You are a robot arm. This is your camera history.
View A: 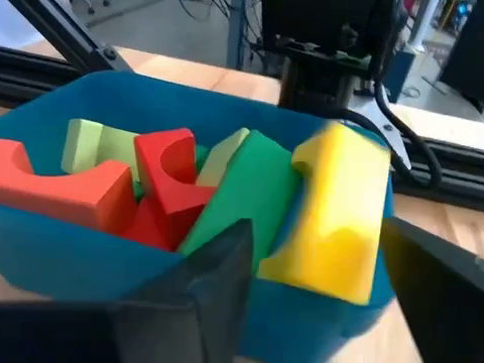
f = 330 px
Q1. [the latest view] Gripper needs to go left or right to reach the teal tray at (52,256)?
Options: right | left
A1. left

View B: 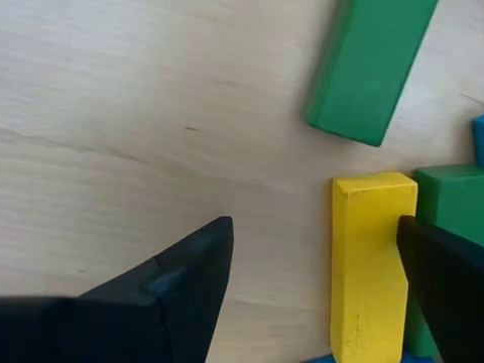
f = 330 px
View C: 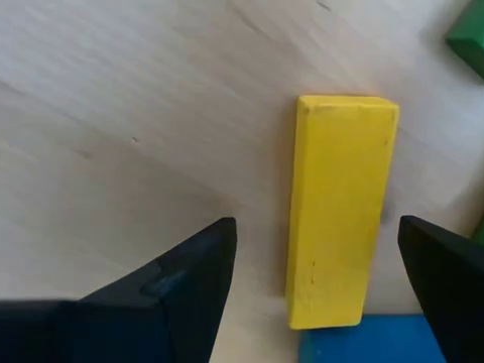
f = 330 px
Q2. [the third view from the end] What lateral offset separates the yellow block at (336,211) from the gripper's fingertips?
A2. 0.6 cm right

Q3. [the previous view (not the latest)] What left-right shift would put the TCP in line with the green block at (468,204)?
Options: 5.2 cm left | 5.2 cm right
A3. 5.2 cm right

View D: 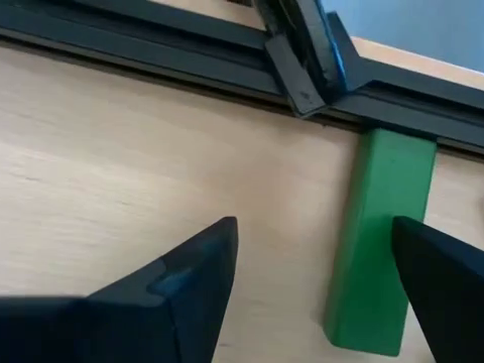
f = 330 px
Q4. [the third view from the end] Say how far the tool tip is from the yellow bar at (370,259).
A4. 2.2 cm

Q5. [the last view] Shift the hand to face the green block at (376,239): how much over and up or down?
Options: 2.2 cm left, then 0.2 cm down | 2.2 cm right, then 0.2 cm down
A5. 2.2 cm right, then 0.2 cm down

